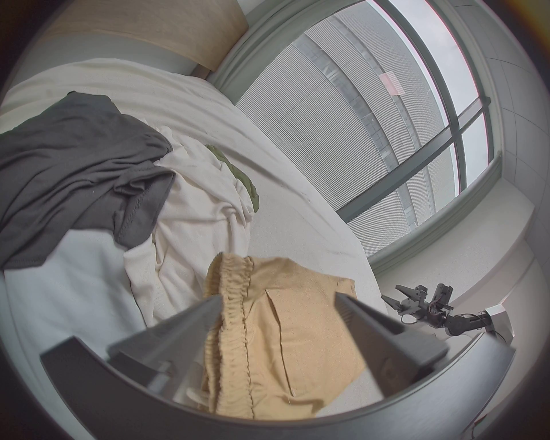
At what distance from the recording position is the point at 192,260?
0.117 metres

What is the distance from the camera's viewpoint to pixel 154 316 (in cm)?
8.1

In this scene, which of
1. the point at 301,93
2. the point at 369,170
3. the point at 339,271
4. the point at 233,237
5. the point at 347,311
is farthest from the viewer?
the point at 369,170

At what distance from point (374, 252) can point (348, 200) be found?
2.607ft

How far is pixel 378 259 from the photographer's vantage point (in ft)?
4.805

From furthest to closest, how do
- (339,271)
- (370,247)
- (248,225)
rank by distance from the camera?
(370,247) → (339,271) → (248,225)

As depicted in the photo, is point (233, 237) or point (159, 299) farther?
point (233, 237)

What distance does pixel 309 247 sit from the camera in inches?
15.92

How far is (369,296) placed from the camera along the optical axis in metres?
0.626

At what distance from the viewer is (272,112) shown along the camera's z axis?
927 mm

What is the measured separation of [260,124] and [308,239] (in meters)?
0.921

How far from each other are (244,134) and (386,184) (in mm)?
1288

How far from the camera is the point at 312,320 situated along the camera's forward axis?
17.5 centimetres

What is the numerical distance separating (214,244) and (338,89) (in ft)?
4.251

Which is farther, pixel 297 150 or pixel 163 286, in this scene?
pixel 297 150

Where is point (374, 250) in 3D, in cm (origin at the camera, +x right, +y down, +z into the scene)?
(120.3, 36.7, 155.1)

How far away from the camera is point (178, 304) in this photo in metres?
0.099

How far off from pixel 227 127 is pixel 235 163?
0.716ft

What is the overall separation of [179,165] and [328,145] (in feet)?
3.884

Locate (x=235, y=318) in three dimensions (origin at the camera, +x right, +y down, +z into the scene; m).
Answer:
(-0.030, 0.076, 0.100)

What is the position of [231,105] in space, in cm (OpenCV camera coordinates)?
(-25.0, -67.5, 72.0)

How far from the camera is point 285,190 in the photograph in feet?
1.662

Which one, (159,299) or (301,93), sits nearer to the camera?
(159,299)
